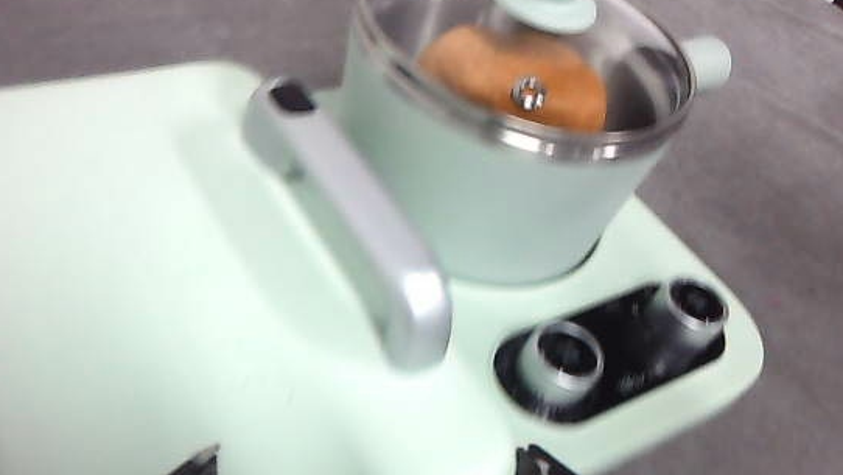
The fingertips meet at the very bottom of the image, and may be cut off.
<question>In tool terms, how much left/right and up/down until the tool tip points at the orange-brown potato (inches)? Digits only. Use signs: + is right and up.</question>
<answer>2.4, 2.1</answer>
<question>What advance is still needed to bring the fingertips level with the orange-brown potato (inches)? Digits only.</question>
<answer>8.6</answer>
